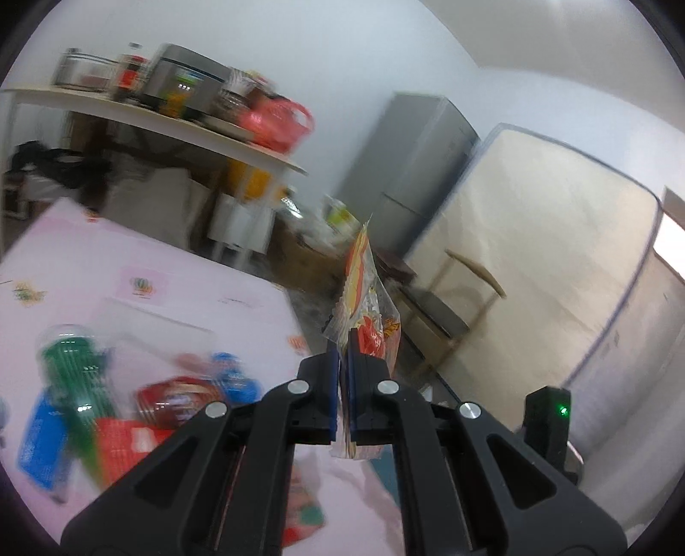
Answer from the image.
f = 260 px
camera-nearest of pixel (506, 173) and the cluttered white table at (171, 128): the cluttered white table at (171, 128)
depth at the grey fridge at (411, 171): 1.72 meters
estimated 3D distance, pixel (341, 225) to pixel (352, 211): 0.20 meters
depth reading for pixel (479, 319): 1.32 meters
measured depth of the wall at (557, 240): 1.18 meters
